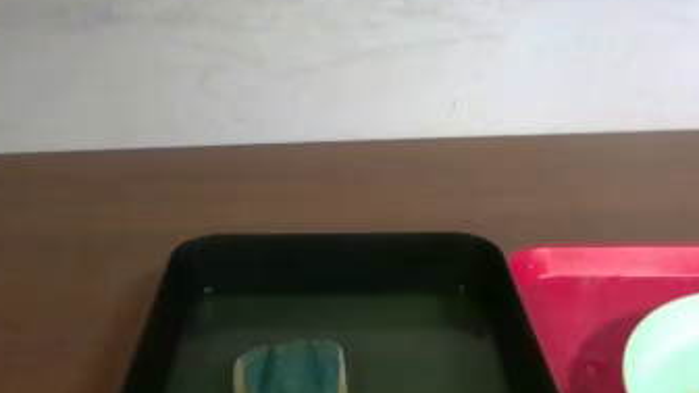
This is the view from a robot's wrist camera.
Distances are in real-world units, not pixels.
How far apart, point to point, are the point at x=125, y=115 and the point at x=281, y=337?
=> Approx. 32.4 centimeters
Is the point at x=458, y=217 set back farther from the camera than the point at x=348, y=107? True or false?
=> False
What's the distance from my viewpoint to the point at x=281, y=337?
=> Approx. 37.0 centimeters
